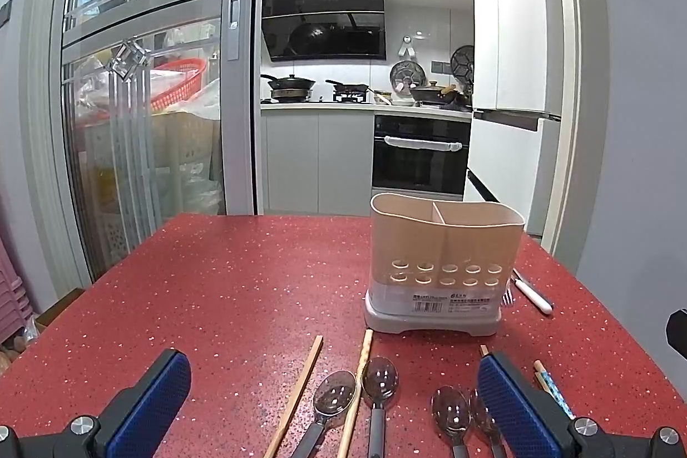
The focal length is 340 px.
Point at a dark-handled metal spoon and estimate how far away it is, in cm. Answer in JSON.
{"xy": [333, 396], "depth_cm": 27.1}
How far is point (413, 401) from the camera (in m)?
0.274
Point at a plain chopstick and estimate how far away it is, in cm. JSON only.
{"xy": [296, 393], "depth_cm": 27.7}
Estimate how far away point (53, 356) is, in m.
0.284
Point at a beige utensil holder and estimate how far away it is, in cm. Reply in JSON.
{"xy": [441, 257], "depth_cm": 31.8}
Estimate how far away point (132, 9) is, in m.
0.588
